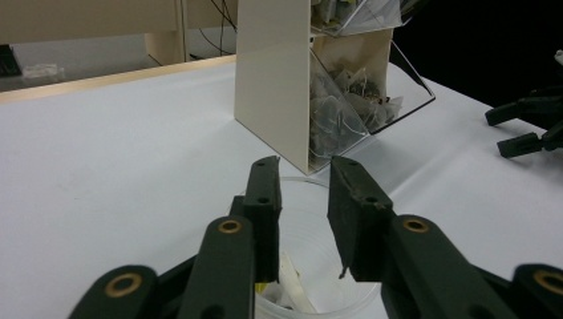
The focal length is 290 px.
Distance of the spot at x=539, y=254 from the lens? The camera is 252 mm from the spot at x=539, y=254.
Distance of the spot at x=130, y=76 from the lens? The camera is 441 mm from the spot at x=130, y=76.
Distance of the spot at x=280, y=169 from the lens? The camera is 293 mm from the spot at x=280, y=169.
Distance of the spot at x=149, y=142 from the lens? The camera is 297 mm from the spot at x=149, y=142.
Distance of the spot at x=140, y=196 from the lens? The camera is 243 mm from the spot at x=140, y=196.
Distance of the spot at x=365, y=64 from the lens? The camera is 333 mm from the spot at x=365, y=64.
